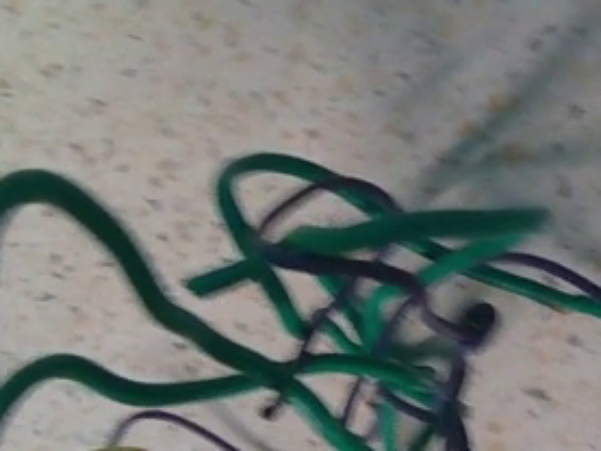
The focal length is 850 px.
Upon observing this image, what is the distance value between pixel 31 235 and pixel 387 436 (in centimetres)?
9.3

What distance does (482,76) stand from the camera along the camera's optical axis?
0.445ft

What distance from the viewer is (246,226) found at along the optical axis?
166mm

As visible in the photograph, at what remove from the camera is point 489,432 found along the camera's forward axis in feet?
0.519

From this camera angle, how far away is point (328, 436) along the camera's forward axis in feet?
0.559

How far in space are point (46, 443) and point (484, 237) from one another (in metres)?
0.136

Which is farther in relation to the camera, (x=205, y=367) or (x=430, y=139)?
(x=205, y=367)

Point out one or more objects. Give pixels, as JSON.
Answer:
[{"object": "cables", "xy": [382, 339]}]

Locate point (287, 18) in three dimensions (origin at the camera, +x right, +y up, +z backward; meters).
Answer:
(-0.002, 0.037, -0.151)

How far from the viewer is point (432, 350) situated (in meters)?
0.158

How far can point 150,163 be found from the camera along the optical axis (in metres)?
0.180

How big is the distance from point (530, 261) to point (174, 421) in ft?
0.320

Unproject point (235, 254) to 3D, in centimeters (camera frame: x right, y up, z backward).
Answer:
(-1.2, -0.6, -17.6)

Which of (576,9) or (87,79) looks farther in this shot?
(87,79)

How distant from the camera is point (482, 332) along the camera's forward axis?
0.496 feet

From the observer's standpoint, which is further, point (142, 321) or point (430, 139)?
point (142, 321)

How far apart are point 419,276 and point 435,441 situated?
1.41 inches

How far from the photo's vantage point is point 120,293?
0.646 ft
